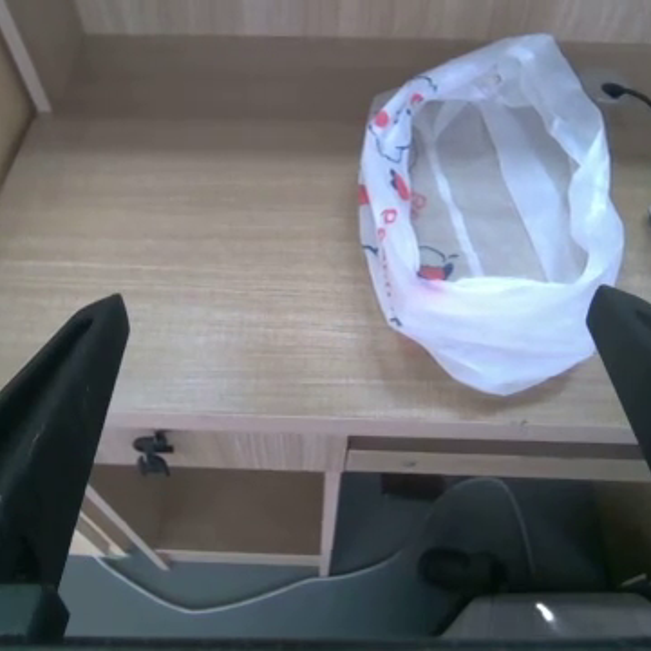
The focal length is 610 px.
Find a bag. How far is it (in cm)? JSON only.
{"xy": [490, 225], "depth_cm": 51.4}
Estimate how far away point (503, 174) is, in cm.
54.5
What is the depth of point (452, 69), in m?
0.528
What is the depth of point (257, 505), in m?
0.972
